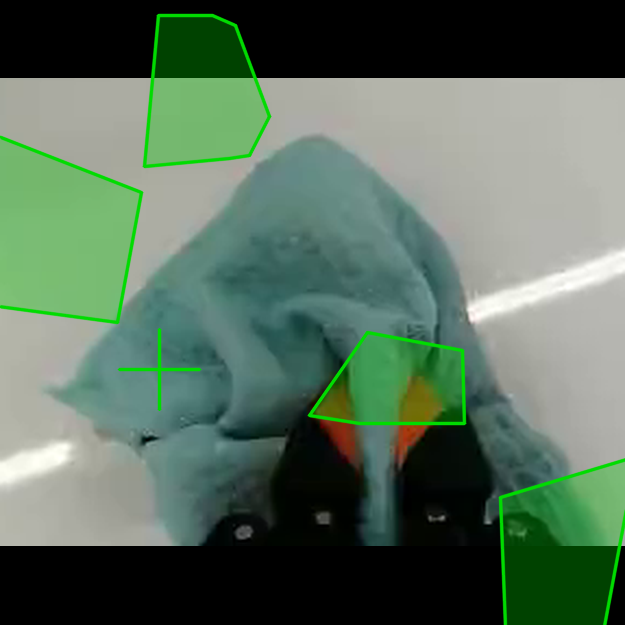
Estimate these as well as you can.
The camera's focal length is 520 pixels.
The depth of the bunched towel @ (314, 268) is 15.5 centimetres.
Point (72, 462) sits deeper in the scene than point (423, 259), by 6.2 centimetres.
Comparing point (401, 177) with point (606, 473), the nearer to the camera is point (606, 473).
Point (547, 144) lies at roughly 25.7 centimetres from the camera.
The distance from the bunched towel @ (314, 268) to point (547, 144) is 17.5 centimetres.
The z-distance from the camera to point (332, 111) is 29.2 centimetres.
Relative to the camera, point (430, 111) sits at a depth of 28.0 centimetres.
